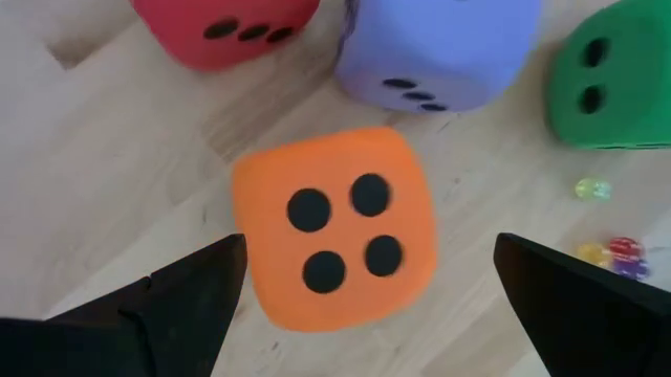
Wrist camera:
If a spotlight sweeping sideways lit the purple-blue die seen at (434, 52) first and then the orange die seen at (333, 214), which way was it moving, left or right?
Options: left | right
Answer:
left
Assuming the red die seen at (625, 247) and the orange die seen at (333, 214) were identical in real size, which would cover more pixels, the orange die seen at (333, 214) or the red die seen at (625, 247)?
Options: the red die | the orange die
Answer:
the orange die
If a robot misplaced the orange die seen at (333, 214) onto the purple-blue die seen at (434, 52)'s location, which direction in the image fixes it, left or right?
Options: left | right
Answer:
left
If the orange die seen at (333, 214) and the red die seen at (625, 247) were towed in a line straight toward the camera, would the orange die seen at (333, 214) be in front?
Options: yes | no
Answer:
yes
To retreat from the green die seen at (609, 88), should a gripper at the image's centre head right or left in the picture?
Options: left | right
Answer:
left
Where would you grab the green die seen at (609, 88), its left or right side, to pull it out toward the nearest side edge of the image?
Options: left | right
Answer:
right
